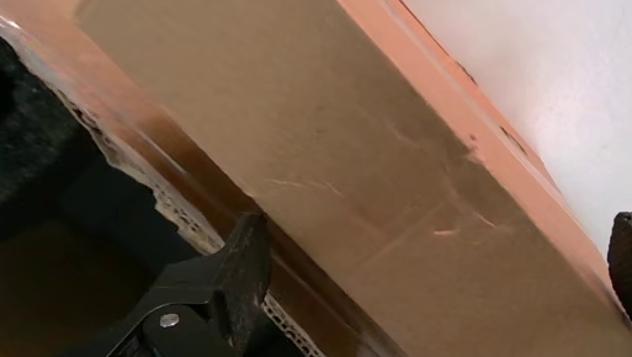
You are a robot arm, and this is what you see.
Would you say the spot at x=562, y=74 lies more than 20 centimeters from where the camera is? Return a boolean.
true

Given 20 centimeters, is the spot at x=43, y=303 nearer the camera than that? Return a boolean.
false

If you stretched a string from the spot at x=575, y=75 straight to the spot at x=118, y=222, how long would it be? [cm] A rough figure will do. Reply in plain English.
It comes to 40 centimeters.

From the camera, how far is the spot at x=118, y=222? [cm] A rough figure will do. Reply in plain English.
Estimated at 50 centimeters.

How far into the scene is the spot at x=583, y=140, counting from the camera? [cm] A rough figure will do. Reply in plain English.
That's 35 centimeters.

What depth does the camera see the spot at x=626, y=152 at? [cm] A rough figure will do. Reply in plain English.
The spot at x=626, y=152 sits about 35 centimeters away.

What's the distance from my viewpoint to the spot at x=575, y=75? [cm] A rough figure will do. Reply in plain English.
Somewhere near 34 centimeters.

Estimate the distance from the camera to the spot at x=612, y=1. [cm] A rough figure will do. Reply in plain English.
32 centimeters or so.

